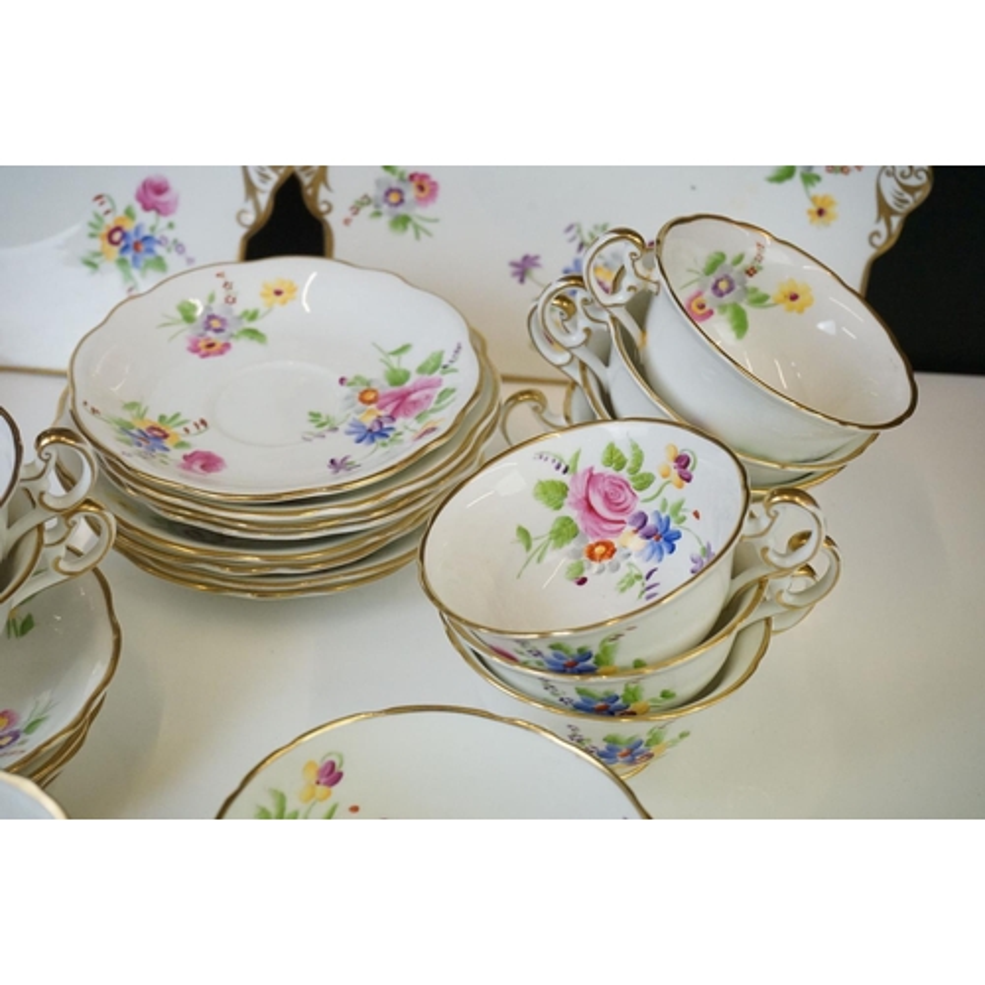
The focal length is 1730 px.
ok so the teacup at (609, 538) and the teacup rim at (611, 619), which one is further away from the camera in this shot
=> It would be the teacup.
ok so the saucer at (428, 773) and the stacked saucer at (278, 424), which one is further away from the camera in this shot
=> It would be the stacked saucer.
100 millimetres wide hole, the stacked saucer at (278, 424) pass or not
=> Nope
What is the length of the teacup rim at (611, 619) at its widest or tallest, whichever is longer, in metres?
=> I'd put the teacup rim at (611, 619) at 0.097 metres.
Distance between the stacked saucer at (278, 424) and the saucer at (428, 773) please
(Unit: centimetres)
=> ~17.0 centimetres
